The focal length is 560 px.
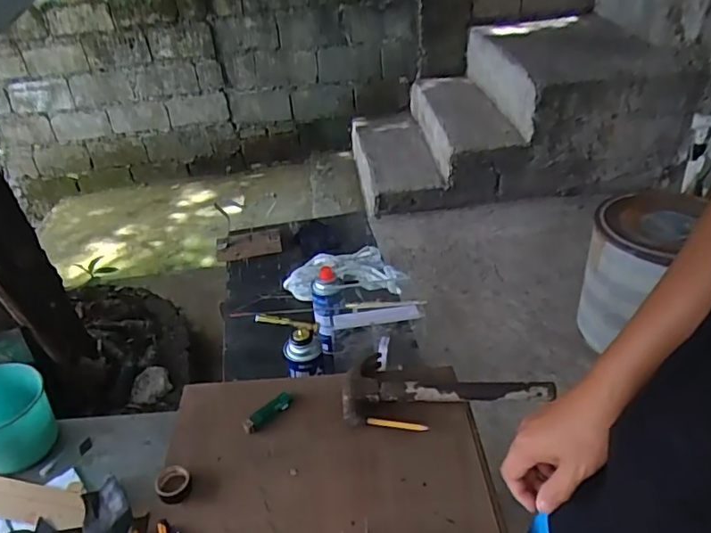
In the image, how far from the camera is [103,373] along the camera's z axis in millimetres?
1693

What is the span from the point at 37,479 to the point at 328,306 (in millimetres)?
571

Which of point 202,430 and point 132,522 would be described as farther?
point 202,430

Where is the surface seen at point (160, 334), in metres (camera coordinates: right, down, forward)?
(-0.689, 0.241, 1.928)

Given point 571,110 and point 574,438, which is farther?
point 571,110

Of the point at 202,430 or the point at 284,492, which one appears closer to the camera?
the point at 284,492

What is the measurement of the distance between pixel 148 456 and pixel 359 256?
74.2cm

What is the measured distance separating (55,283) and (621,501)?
1638 millimetres

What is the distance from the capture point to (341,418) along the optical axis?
0.773 m

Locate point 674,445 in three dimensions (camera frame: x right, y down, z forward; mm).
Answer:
(183, 103, 333)

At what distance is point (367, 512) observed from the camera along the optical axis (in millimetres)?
669

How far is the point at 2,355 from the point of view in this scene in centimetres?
143.7

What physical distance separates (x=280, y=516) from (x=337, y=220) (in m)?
1.019

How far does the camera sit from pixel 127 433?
0.801m

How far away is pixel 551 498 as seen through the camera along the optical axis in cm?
54.1

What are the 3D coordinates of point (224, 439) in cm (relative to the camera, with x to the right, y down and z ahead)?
(-18.3, 24.1, 76.5)

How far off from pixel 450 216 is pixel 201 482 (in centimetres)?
215.5

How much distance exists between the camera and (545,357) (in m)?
1.993

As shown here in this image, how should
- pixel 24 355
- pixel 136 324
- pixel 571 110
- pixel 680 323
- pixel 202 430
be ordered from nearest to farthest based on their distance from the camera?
pixel 680 323, pixel 202 430, pixel 24 355, pixel 136 324, pixel 571 110

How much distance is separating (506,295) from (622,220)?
554mm

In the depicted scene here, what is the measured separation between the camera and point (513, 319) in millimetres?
2102

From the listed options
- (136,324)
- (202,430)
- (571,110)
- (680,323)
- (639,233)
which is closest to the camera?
(680,323)

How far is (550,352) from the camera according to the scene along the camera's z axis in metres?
2.001
